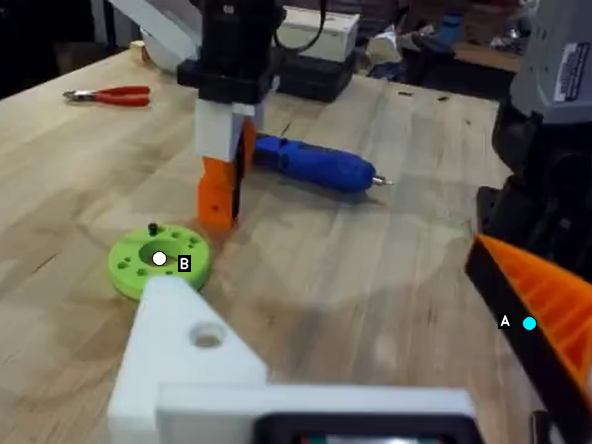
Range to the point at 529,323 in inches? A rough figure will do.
about 7 inches

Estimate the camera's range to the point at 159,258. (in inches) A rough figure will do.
about 16 inches

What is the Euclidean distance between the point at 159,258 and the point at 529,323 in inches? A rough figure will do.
about 12 inches

